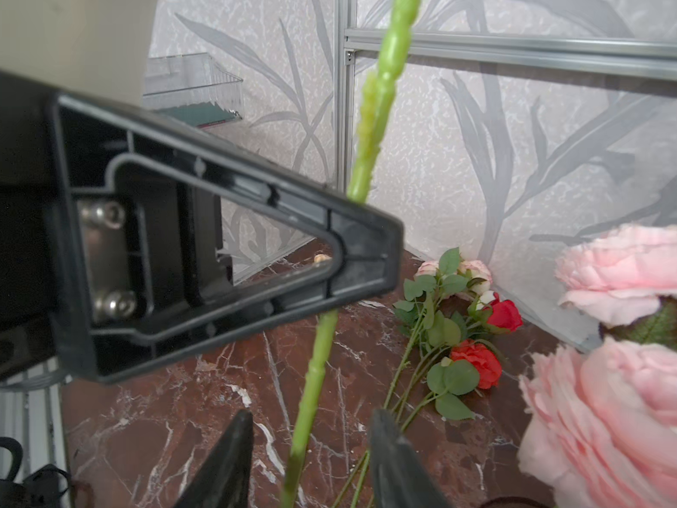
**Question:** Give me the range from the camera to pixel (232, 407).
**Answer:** ~435 millimetres.

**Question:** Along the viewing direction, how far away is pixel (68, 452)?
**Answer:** ~377 millimetres.

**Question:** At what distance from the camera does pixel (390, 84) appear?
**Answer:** ~70 millimetres.

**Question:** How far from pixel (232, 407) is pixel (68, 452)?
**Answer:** ~236 millimetres.

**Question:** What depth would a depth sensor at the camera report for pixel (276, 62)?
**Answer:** ~565 millimetres.

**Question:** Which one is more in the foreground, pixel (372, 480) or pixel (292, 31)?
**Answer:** Pixel (372, 480).

